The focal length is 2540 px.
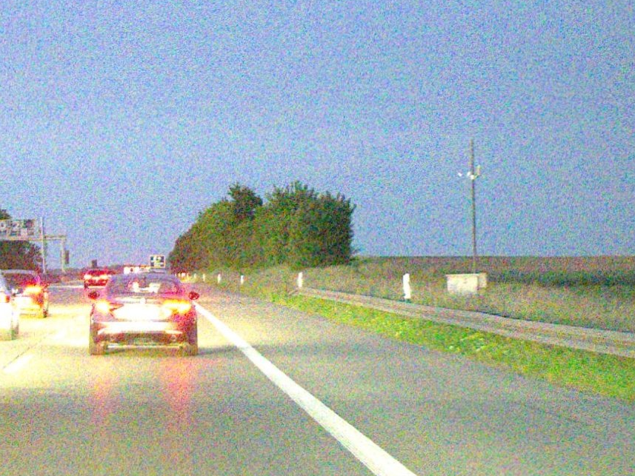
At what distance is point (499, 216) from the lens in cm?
6859

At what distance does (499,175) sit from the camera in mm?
68498

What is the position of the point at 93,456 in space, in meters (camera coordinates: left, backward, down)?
(1.77, -20.08, 1.73)

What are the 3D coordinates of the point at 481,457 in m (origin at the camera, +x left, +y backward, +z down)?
(-1.33, -20.64, 1.77)

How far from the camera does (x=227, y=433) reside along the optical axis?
2333 cm

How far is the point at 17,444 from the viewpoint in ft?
70.9

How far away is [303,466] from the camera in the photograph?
19.5m

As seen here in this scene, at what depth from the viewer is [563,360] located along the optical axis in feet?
125

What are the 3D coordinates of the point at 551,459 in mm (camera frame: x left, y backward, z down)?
(-1893, -20658, 1780)

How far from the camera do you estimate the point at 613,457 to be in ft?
67.5

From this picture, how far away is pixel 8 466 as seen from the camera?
19.1 meters

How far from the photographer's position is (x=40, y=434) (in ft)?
75.5
